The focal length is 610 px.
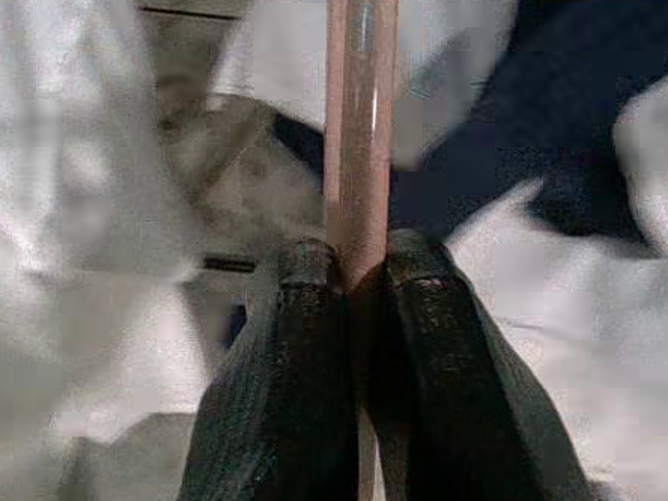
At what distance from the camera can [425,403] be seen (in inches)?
2.41

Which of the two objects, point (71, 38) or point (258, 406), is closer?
point (258, 406)

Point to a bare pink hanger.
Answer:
(363, 39)

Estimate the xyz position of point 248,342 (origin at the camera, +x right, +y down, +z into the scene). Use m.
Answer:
(-0.010, 0.010, 0.069)

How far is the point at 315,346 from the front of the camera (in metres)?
0.066

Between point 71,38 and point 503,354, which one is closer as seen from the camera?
point 503,354

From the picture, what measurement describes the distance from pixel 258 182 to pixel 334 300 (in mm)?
922

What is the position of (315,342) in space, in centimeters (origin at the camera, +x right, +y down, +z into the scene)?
(-0.2, 1.0, 6.6)

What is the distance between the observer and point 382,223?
0.083 meters

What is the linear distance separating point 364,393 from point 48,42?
0.303m

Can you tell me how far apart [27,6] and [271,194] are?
683mm

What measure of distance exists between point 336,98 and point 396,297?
27 mm

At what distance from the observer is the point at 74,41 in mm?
318

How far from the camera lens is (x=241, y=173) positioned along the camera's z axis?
0.986 metres

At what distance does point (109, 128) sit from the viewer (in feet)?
1.227

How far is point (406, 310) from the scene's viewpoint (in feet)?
0.234

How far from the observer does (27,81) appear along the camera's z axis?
311mm

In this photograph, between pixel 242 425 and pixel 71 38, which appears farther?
pixel 71 38
